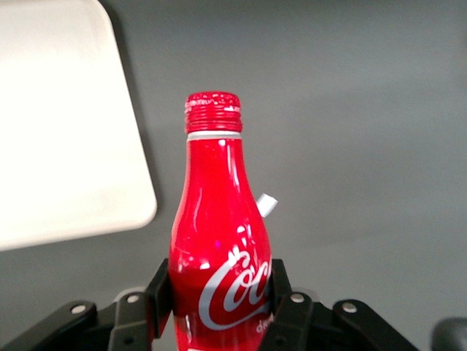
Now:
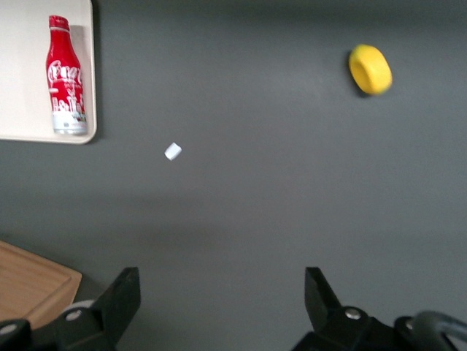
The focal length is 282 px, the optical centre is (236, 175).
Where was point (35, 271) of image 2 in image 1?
out of view
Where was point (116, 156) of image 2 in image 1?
hidden
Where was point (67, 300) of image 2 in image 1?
out of view
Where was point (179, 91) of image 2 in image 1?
[264, 123]
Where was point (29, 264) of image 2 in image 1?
out of view
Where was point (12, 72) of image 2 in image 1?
[9, 147]
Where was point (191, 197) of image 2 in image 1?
[295, 253]
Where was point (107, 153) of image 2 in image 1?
hidden
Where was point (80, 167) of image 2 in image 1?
[142, 250]
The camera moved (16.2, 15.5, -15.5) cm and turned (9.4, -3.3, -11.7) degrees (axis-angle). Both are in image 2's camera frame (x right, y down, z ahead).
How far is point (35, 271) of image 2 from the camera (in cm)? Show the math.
In image 1: out of view, so can't triangulate
Depth by eye ≈ 51.7 cm
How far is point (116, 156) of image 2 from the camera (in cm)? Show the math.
In image 1: hidden, so can't triangulate
Depth by eye ≈ 52.3 cm
